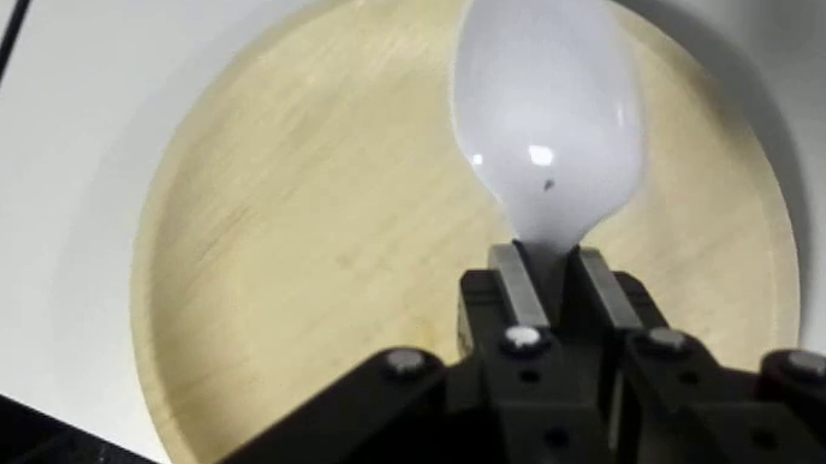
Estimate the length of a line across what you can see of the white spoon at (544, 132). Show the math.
Actual span ≈ 3.9 cm
Endpoints: (474, 170), (639, 82)
Span in pixels = √((639 − 474)² + (170 − 82)²) = 187 px
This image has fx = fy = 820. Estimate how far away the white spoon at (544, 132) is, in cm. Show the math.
Depth = focal length × actual span / span in pixels = 820 × 3.9 / 187 = 17.1 cm
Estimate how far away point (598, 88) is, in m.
0.167
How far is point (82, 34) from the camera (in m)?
0.381
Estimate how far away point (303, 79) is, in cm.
35.3
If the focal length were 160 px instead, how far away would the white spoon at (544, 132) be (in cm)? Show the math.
Depth = focal length × actual span / span in pixels = 160 × 3.9 / 187 = 3.3 cm
